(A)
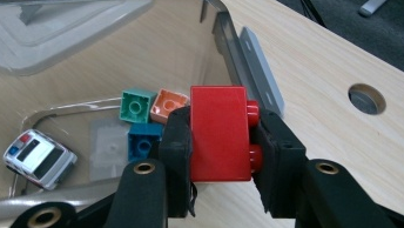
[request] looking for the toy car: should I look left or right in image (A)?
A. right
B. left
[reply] B
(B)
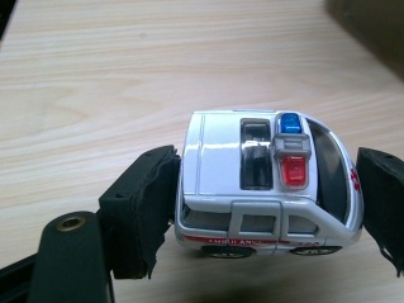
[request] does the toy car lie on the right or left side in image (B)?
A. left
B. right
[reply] B
